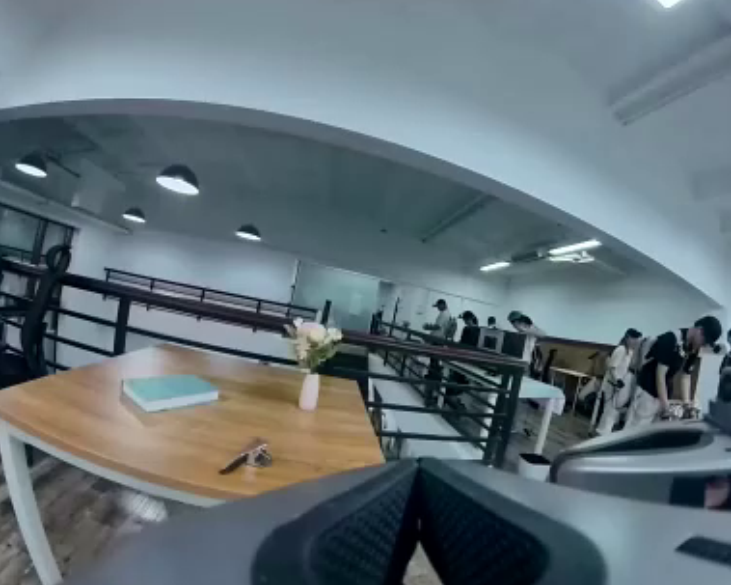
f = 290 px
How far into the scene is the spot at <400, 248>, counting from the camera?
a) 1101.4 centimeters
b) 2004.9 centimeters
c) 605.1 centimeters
c)
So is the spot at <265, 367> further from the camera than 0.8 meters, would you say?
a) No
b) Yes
b)
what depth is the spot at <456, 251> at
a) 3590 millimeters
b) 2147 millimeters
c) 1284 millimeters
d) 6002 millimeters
d)
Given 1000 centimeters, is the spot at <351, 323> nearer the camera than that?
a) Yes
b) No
a)
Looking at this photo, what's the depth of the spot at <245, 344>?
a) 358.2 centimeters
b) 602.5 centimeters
b)
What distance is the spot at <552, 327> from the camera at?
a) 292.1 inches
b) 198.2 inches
b)
